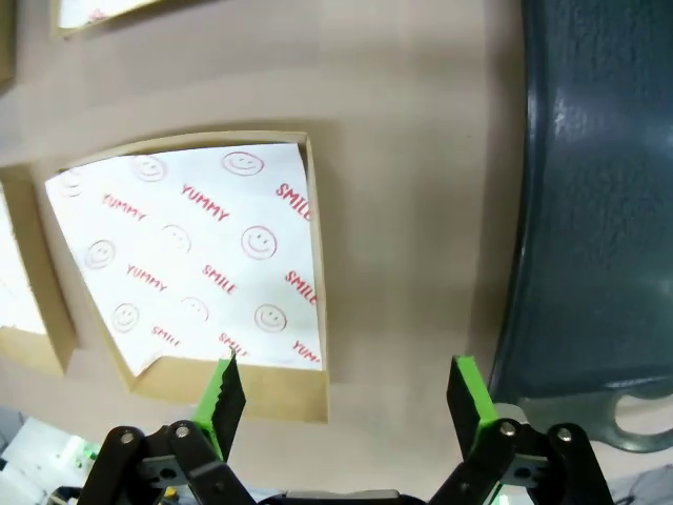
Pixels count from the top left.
The black tray located at (594, 210): more than 0.11 meters from the lens or not? Write 1 for yes and 0 for no. 1
Give me the range from the camera to the table located at (421, 158). Answer in m. 0.156
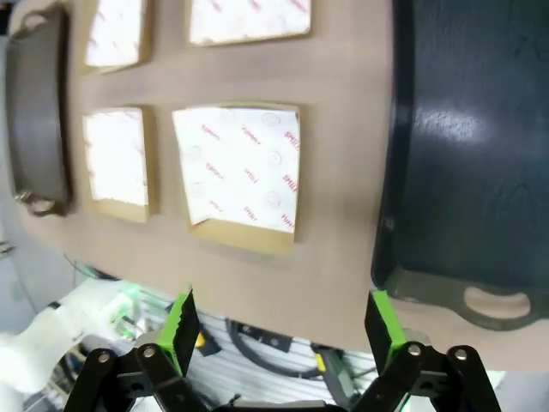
The spot at pixel (411, 112): more than 0.5 meters from the lens or not? Write 1 for yes and 0 for no. 0
Give me the range from the camera to the black tray located at (467, 154). Answer in m. 0.234
